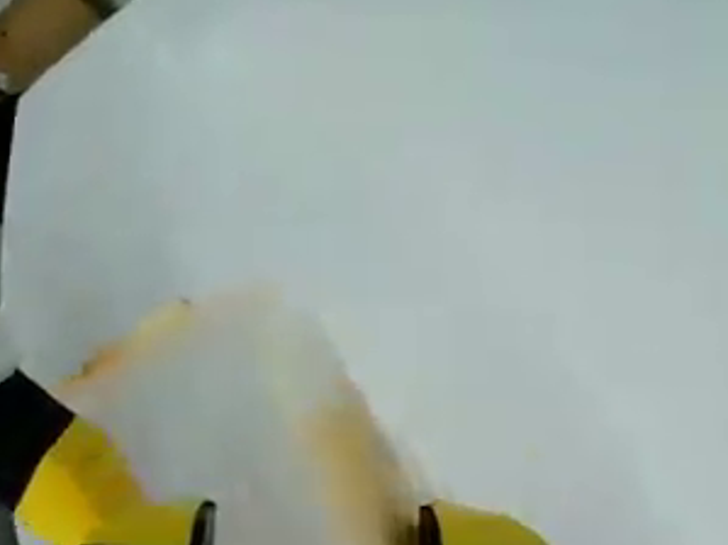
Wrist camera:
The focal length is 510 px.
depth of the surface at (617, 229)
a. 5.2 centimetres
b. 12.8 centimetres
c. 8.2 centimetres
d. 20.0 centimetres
d
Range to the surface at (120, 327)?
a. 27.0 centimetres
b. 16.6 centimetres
a
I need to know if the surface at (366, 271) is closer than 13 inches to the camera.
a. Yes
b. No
a
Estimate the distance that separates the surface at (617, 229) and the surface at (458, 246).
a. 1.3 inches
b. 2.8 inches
b
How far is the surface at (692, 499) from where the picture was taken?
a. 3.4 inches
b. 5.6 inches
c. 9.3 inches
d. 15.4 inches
b
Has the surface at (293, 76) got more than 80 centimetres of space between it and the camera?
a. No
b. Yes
a
